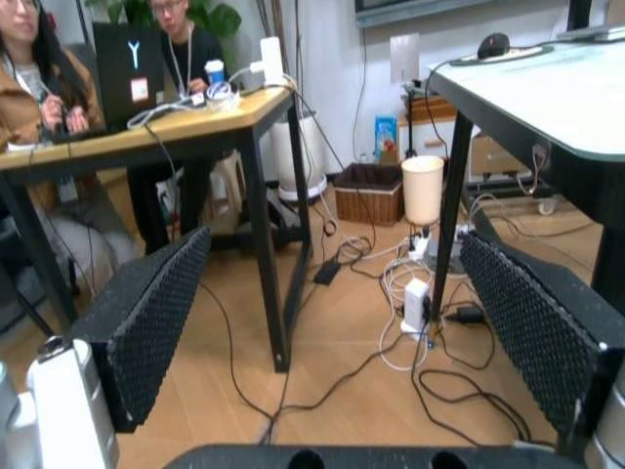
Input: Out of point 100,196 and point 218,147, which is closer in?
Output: The nearer one is point 218,147.
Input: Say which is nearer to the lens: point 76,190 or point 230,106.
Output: Point 230,106 is nearer.
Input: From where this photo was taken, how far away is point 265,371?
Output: I'd say 126 cm.
